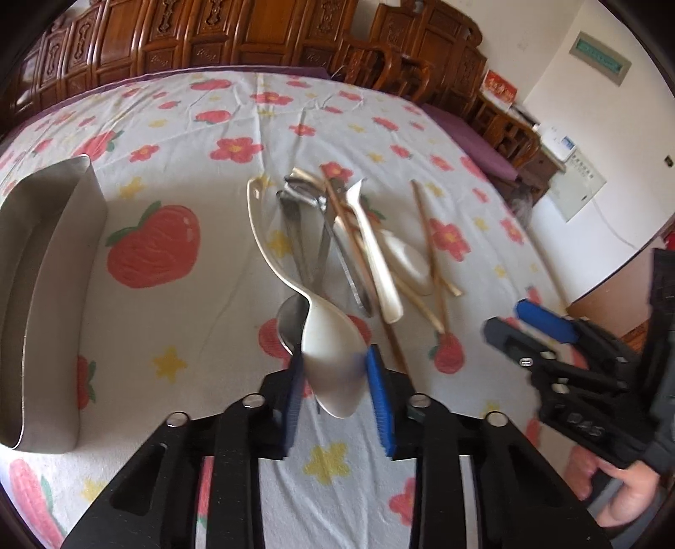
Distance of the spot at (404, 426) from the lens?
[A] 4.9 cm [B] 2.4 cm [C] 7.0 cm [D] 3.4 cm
[C]
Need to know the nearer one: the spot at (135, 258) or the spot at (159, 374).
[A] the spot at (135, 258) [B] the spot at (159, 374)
[B]
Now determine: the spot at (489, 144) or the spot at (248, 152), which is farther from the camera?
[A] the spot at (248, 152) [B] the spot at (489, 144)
[B]
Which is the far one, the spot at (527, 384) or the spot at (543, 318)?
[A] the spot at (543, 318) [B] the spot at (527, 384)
[B]
